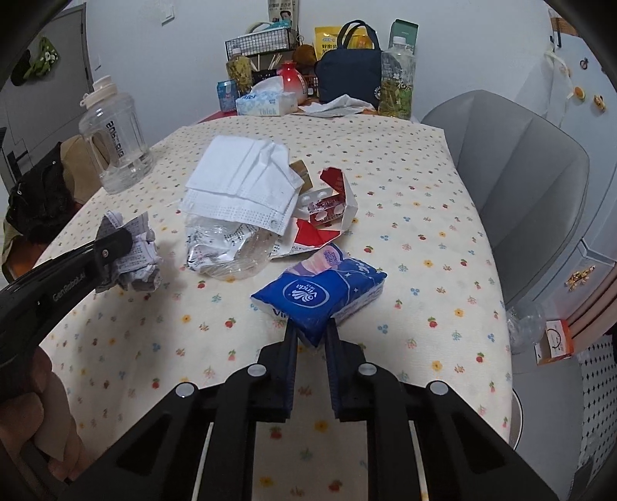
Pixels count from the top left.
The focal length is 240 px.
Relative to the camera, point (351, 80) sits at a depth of 19.2 inches.
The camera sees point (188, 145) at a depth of 16.5 inches.
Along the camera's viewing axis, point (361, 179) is 10.7 inches out.
